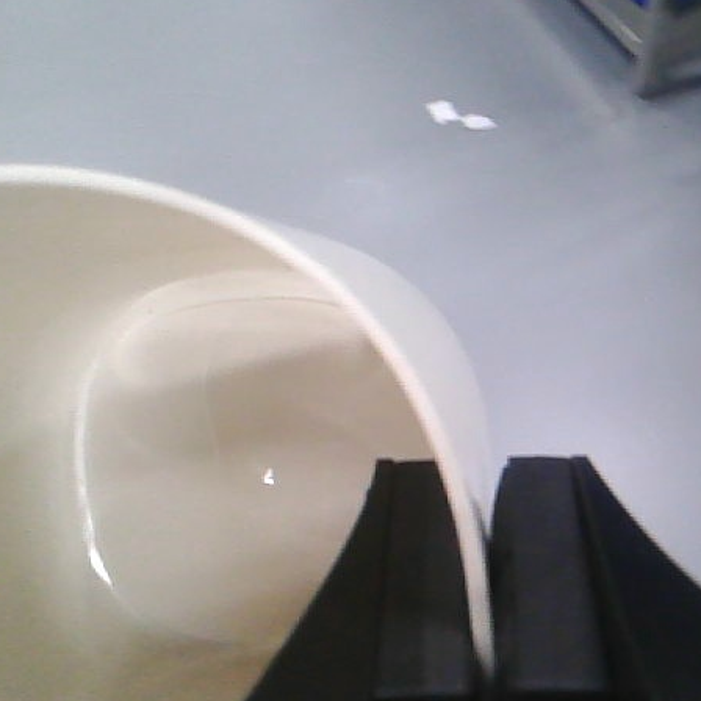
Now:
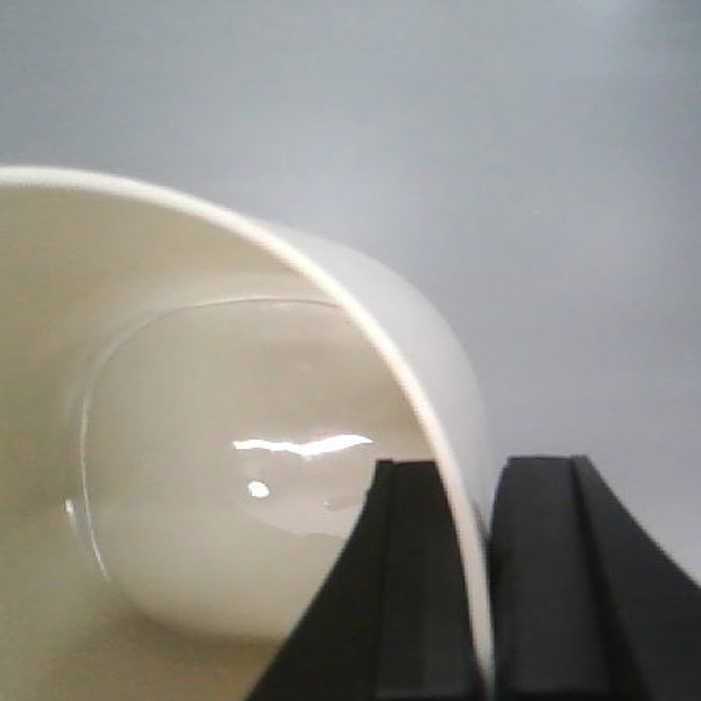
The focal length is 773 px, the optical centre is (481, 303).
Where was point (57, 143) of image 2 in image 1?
out of view
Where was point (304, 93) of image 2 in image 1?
[224, 109]
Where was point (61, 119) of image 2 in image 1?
out of view
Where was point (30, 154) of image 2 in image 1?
out of view
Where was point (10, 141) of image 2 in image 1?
out of view
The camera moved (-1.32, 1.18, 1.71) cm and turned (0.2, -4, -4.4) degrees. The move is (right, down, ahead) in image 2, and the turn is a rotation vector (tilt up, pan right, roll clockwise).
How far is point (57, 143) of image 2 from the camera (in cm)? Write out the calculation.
In image 1: out of view, so can't triangulate
Depth by eye ≈ 165.5 cm
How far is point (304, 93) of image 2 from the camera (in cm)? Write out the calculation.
In image 1: (224, 109)
Lens distortion: small
With the camera's turn undone = (224, 109) rotated by (-0.2, 4, 4.4) degrees = (298, 99)
Disparity in x = 298 − 304 = -6 px, too small to triangulate
Depth by eye ≈ 175.1 cm
